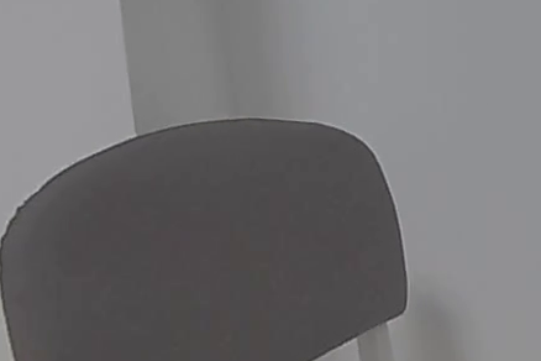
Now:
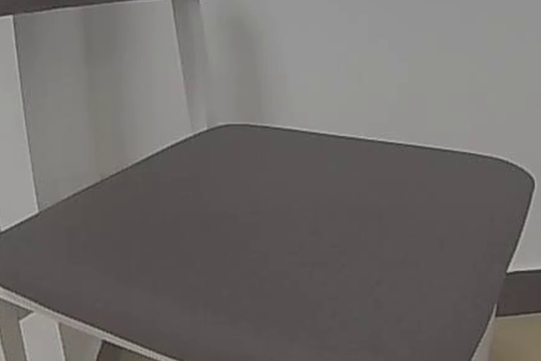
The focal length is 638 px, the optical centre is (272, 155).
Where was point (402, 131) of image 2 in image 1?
out of view
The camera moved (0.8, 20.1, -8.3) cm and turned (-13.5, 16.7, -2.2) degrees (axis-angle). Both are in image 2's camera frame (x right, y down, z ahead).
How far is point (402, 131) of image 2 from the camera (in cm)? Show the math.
In image 1: out of view, so can't triangulate
Depth ≈ 98.2 cm
